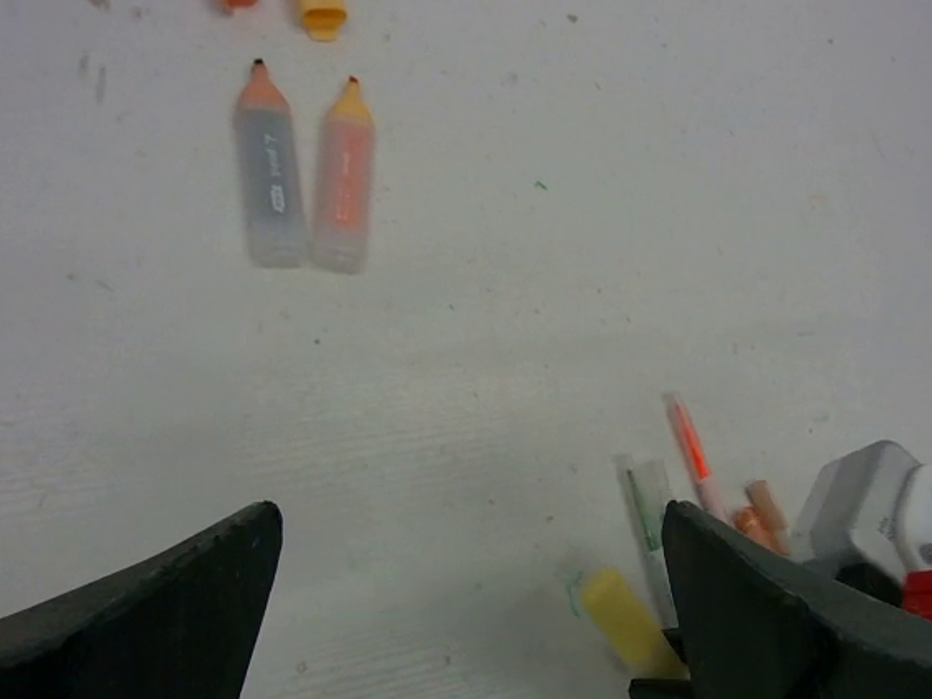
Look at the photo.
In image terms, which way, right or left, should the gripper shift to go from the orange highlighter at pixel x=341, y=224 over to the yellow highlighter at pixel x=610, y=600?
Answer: Right.
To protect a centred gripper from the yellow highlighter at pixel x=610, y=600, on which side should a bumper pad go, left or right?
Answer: Right.
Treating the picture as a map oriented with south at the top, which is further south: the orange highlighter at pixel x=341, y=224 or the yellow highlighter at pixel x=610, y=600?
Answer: The orange highlighter.
